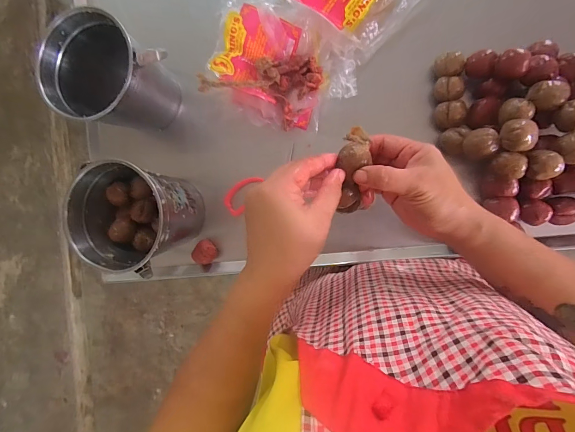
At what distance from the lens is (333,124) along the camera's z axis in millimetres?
440

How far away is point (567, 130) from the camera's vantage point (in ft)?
1.13

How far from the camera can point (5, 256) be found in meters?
1.54

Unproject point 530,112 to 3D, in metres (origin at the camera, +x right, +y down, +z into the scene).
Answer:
(0.275, -0.118, 0.344)

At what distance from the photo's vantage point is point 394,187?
10.31 inches

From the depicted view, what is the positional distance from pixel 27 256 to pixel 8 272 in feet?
0.36

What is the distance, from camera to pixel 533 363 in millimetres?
160

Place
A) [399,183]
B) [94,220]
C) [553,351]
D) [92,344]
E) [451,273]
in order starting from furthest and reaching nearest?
[92,344], [94,220], [451,273], [399,183], [553,351]

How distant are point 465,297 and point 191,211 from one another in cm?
33.9

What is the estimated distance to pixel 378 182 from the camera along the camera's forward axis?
26.6 centimetres

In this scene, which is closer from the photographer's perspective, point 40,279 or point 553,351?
point 553,351

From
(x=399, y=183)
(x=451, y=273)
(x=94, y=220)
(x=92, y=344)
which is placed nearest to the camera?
(x=399, y=183)

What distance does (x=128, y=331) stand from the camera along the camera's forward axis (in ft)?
4.66

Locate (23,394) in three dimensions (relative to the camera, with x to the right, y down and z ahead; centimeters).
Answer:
(-132.4, 88.6, 153.3)

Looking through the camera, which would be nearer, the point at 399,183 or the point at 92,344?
the point at 399,183

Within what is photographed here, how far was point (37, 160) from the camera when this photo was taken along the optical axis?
145.9 centimetres

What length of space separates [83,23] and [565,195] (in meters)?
0.63

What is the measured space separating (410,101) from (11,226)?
193.3 centimetres

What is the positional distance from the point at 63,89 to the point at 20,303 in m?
1.60

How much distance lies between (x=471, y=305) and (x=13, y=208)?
1.98 metres

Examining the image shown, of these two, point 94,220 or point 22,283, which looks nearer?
point 94,220

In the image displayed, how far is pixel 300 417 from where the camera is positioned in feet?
0.61

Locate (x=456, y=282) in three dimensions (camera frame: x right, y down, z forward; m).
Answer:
(0.172, 0.066, 0.315)
